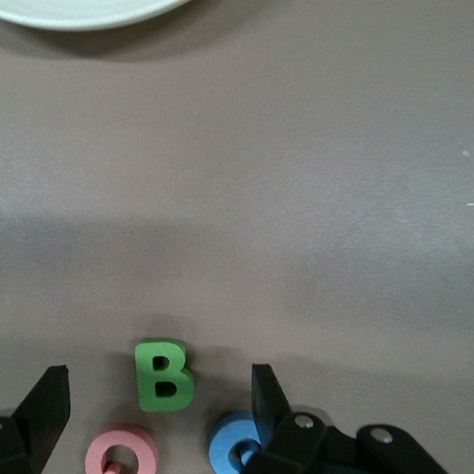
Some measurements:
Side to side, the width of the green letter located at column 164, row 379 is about 2.3 cm.
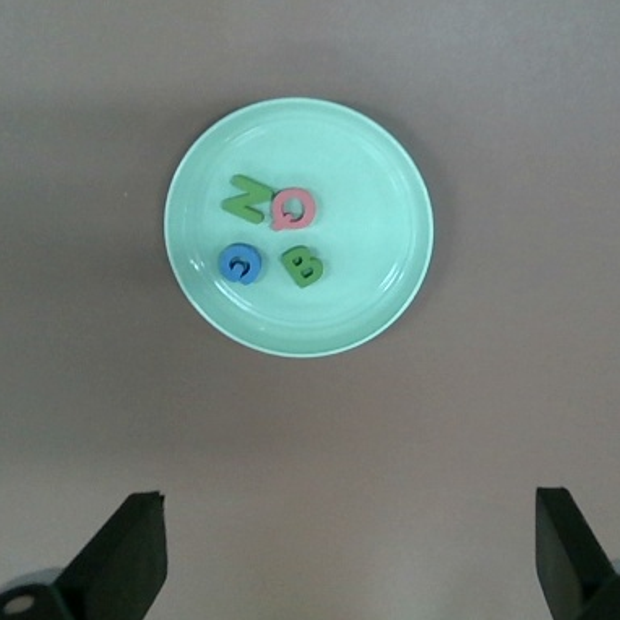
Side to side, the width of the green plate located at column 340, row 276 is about 19.5 cm.
